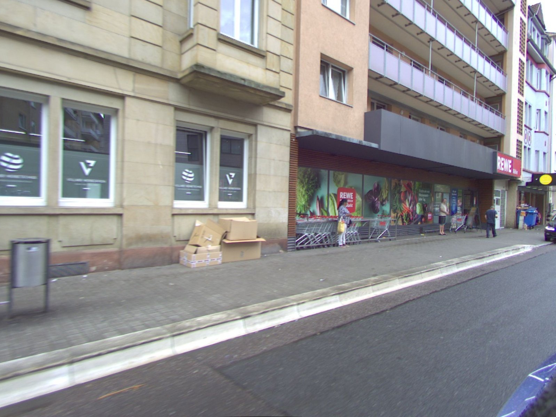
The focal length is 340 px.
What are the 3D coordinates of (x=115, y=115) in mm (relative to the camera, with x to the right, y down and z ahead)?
(-3282, -1805, 6788)

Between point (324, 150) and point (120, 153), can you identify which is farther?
point (324, 150)

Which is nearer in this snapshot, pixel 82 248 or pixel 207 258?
pixel 82 248

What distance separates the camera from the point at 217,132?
8.16 m

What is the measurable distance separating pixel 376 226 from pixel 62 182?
11.1m

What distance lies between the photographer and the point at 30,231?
566cm

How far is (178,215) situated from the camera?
7.54 m

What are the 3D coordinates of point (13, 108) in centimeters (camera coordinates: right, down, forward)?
(-743, -269, 932)

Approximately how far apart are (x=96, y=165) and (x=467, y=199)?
923 inches

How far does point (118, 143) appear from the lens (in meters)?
6.62

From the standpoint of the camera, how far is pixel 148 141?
6.95 m

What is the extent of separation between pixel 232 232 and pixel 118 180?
8.64ft

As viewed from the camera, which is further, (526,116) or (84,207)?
(526,116)

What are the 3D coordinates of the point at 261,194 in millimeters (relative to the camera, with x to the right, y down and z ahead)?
(-428, -353, 9057)

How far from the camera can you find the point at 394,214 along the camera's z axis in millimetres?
15771

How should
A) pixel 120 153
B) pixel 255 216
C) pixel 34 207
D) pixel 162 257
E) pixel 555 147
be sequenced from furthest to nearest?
pixel 555 147 → pixel 255 216 → pixel 162 257 → pixel 120 153 → pixel 34 207

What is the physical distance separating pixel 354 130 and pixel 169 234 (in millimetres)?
7170

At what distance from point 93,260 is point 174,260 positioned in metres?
1.65

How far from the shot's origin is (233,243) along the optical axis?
7992 millimetres

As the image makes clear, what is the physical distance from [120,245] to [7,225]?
1.85 meters

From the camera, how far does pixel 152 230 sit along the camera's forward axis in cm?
707

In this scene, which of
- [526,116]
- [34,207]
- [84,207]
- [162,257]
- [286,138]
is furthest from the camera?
[526,116]

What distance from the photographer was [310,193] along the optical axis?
470 inches
